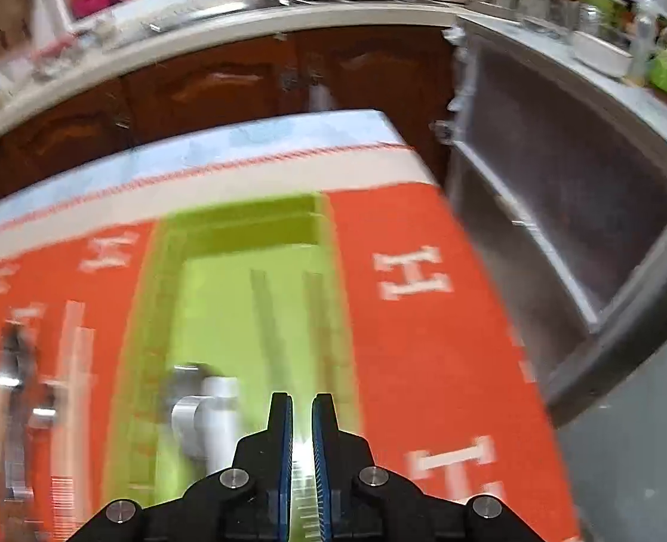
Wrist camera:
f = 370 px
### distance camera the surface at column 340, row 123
17.2 in

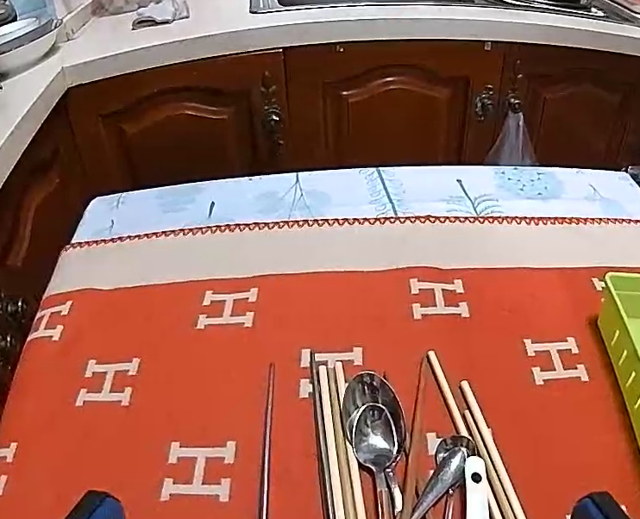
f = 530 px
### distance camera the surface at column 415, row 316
16.5 in

